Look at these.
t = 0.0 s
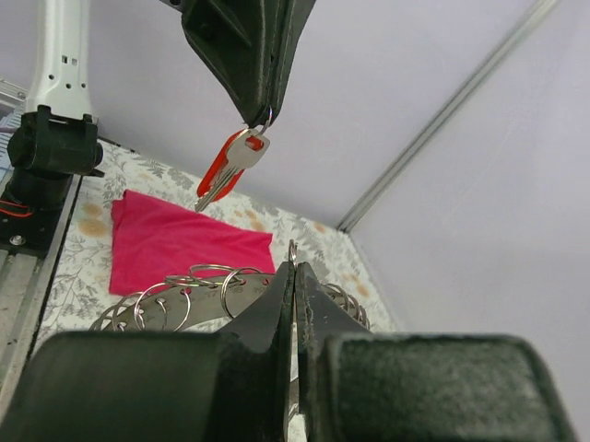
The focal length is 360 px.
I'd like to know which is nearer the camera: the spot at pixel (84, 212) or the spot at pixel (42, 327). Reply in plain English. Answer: In the depth comparison of the spot at pixel (84, 212) and the spot at pixel (42, 327), the closer one is the spot at pixel (42, 327).
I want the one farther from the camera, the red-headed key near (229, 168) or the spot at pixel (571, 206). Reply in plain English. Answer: Given the red-headed key near (229, 168) and the spot at pixel (571, 206), the farther one from the lens is the spot at pixel (571, 206).
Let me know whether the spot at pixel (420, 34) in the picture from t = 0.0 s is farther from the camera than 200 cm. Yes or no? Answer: No.
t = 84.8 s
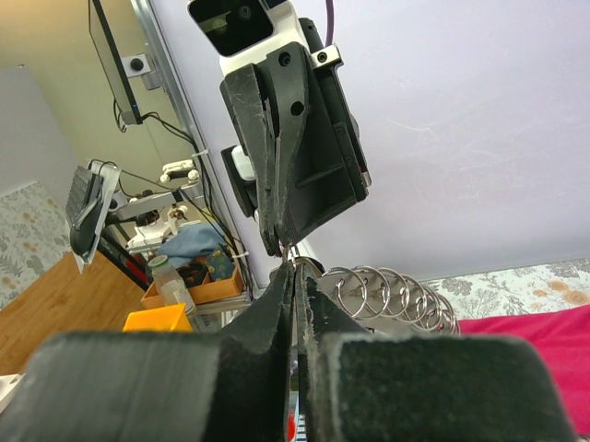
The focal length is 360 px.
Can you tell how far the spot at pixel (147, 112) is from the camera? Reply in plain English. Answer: The estimated depth of the spot at pixel (147, 112) from the camera is 77.4 cm.
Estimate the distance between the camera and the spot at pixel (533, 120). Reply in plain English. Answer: The range from the camera to the spot at pixel (533, 120) is 68.0 cm.
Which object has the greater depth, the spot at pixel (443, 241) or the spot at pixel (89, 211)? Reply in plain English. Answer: Of the spot at pixel (443, 241) and the spot at pixel (89, 211), the more distant from the viewpoint is the spot at pixel (443, 241).
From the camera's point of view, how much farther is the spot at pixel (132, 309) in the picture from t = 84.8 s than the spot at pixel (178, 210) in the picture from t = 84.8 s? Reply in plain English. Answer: Taking the spot at pixel (178, 210) in the picture from t = 84.8 s as the reference, the spot at pixel (132, 309) in the picture from t = 84.8 s is farther away by 96.4 cm.
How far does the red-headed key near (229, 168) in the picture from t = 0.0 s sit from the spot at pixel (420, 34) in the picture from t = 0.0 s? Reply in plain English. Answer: The distance separating the spot at pixel (420, 34) in the picture from t = 0.0 s and the red-headed key near (229, 168) in the picture from t = 0.0 s is roughly 80.8 cm.
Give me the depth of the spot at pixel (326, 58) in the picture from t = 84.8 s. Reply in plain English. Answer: The camera sees the spot at pixel (326, 58) in the picture from t = 84.8 s at a depth of 21.7 cm.
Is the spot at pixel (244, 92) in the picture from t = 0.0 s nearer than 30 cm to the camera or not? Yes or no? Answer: Yes.
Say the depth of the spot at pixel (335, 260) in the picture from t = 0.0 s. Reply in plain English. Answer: The depth of the spot at pixel (335, 260) in the picture from t = 0.0 s is 92.6 cm.
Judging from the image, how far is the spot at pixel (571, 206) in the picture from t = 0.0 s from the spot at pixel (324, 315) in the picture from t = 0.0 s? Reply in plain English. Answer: Between the spot at pixel (571, 206) in the picture from t = 0.0 s and the spot at pixel (324, 315) in the picture from t = 0.0 s, the distance is 77.3 cm.
